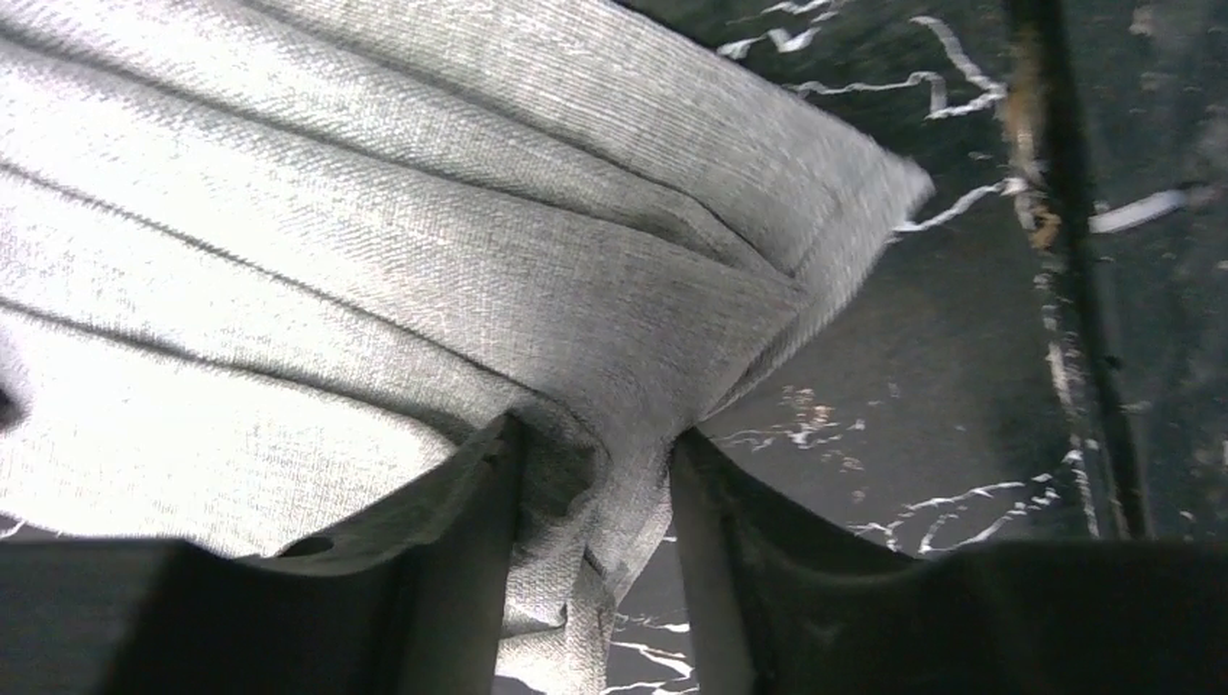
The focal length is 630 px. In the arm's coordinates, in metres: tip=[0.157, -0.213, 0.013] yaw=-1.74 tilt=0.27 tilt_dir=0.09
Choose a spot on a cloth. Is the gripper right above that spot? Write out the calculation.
Cloth: at (390, 217)
Going straight down, the gripper lands at: (592, 427)
Offset right in the image ≈ -0.037 m
Offset up in the image ≈ 0.056 m
Image right, in the arm's axes = (cos(yaw), sin(yaw)) = (cos(-1.74), sin(-1.74)) = (-0.168, -0.986)
Image up, in the arm's axes = (-sin(yaw), cos(yaw)) = (0.986, -0.168)
Move = offset right × image right + offset up × image up = -0.037 × (-0.168, -0.986) + 0.056 × (0.986, -0.168) = (0.061, 0.027) m
Target = tip + move = (0.157, -0.213) + (0.061, 0.027) = (0.218, -0.186) m
Distance to move = √(0.061² + 0.027²) = 0.067 m
Lined up (within 0.02 m)? 0.067 ≥ 0.02, so no
